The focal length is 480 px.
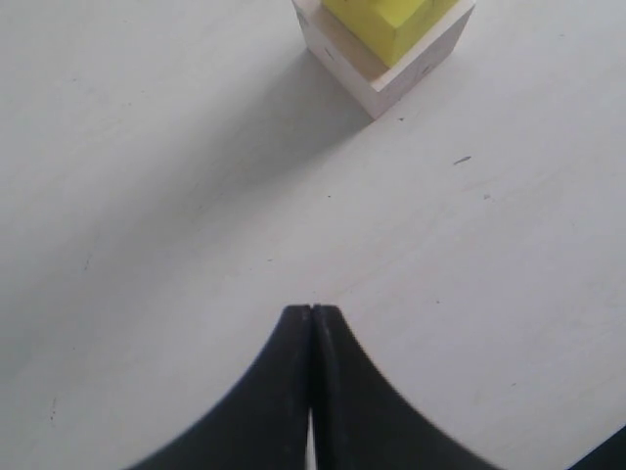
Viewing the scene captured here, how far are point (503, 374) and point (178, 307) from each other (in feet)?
0.82

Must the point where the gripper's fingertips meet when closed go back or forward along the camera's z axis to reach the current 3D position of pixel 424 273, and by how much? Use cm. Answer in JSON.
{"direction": "forward", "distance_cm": 24.3}

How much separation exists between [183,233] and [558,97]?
0.991ft

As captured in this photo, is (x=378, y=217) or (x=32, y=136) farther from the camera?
(x=32, y=136)

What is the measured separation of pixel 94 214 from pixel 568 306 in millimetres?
371

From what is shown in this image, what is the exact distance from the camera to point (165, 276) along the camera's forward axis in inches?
15.22

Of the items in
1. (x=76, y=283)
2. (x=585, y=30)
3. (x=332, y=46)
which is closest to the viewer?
(x=332, y=46)

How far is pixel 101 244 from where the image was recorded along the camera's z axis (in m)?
0.39

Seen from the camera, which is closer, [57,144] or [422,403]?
[422,403]

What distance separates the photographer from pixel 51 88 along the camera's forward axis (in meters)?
0.40

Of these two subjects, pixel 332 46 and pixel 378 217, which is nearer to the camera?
pixel 332 46

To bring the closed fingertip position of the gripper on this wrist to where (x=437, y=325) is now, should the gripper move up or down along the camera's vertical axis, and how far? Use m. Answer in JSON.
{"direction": "down", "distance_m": 0.052}

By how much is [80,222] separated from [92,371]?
12.0 centimetres

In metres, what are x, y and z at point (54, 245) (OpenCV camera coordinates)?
(-0.211, 0.026, 0.398)

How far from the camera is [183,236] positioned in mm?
386

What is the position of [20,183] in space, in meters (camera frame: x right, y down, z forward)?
(-0.242, -0.025, 0.404)

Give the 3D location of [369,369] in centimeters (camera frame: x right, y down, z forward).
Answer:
(1.0, 2.8, 8.7)

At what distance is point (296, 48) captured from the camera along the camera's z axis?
38.1 centimetres

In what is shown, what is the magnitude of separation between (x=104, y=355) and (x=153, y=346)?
42 mm

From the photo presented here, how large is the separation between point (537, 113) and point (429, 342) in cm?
18.7

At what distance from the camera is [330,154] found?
0.37m

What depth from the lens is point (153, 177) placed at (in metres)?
0.39

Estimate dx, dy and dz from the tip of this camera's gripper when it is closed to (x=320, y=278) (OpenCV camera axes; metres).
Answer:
(0.005, 0.019, 0.252)

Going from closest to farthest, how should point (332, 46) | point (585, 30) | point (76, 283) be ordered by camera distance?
point (332, 46) → point (585, 30) → point (76, 283)

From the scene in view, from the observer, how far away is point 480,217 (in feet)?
1.18

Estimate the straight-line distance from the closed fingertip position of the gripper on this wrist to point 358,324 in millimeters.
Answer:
256

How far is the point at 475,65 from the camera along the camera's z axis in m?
0.36
